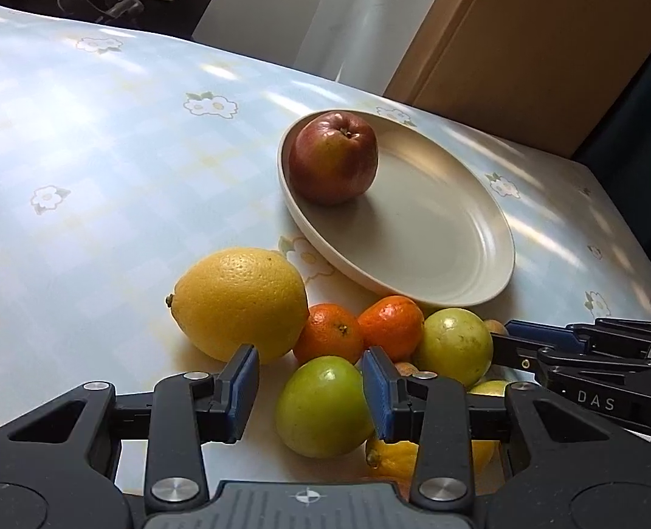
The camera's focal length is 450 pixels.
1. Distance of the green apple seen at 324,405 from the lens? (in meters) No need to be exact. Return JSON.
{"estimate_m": 0.18}
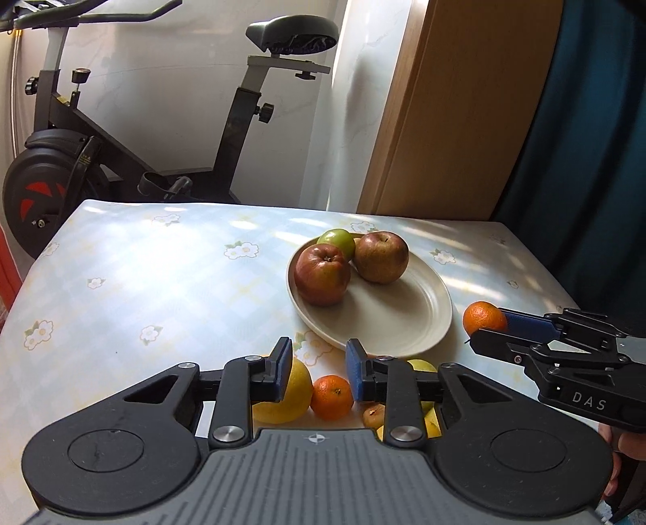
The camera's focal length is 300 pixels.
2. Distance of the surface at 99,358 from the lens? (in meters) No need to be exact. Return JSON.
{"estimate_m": 0.22}
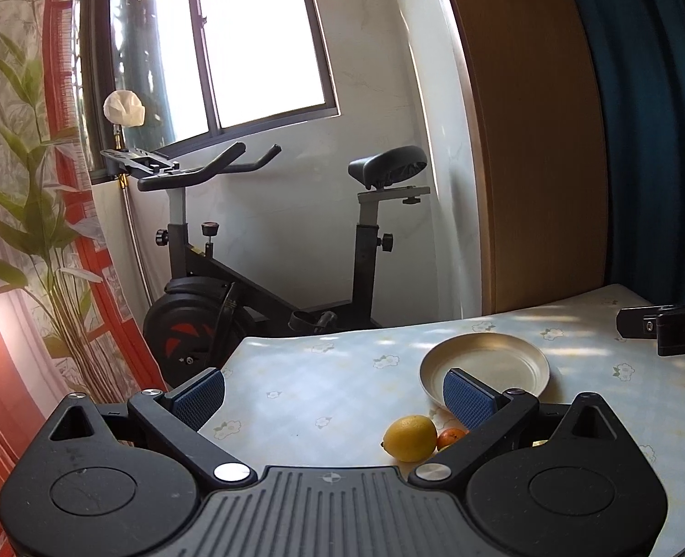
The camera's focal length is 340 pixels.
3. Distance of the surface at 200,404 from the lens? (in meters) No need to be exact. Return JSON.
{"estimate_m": 0.11}
